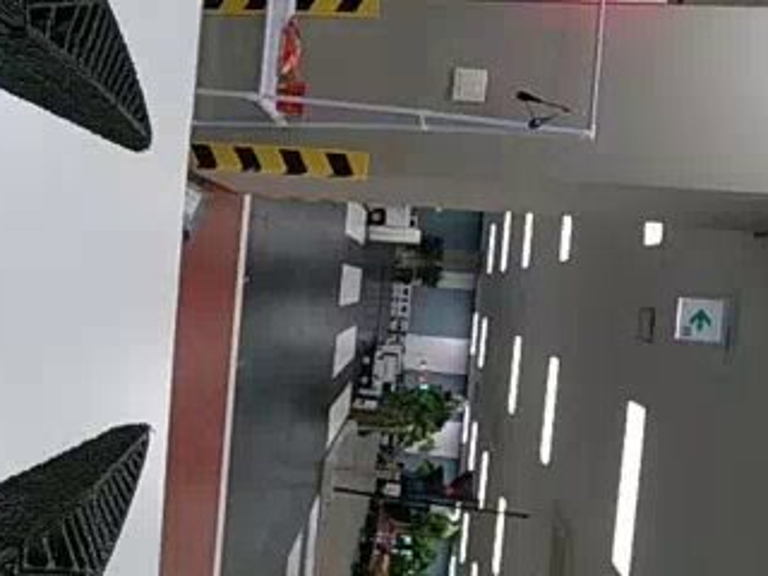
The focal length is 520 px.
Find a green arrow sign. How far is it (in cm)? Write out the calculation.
Pixel: (699, 320)
Endpoints: (675, 318), (725, 321)
Span in pixels = √((725 − 675)² + (321 − 318)²) = 50 px
True span ≈ 25.6 cm
Distance = focal length × true span ÷ span in pixels = 520 × 25.6 ÷ 50 = 266.2 cm
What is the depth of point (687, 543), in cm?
299.4
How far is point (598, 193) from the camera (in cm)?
208.8
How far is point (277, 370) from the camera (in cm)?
424.0
